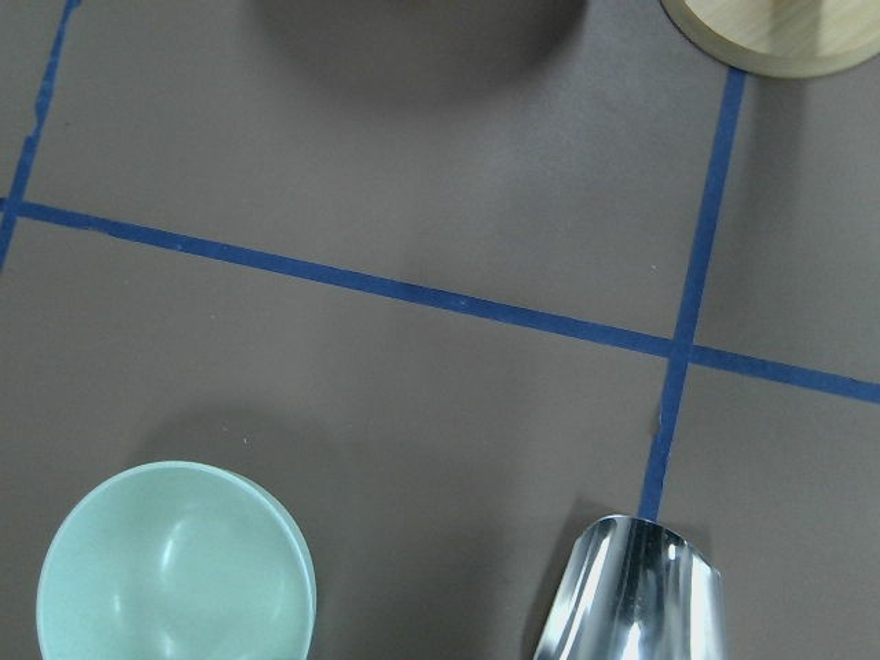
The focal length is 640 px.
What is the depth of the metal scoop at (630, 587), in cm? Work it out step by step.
True span ~ 7.9 cm
Edge pixels: (560, 587), (721, 587)
Span in pixels = 721 - 560 = 161 px
Distance from the camera = focal length * true span / span in pixels = 640 * 7.9 / 161 = 31.4 cm
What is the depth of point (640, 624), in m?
0.300
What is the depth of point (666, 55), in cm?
35.2
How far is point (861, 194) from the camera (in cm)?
33.3
